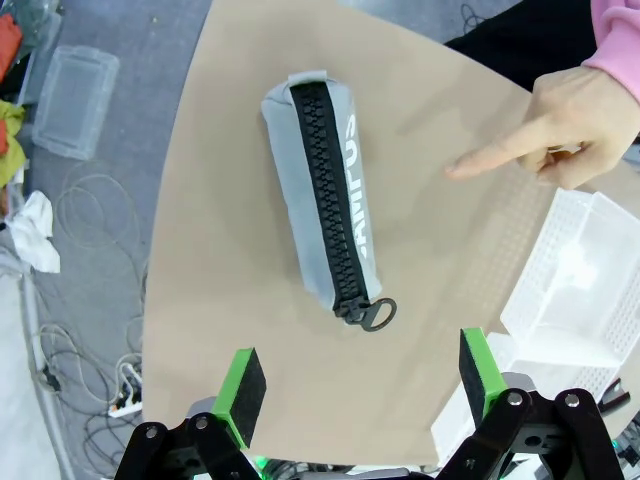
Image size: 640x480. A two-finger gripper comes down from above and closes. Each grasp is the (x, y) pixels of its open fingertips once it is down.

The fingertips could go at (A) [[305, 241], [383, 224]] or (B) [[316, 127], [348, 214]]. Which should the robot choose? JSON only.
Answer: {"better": "A", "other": "too_narrow"}

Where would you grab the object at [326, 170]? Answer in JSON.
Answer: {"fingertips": [[305, 226], [377, 207]]}

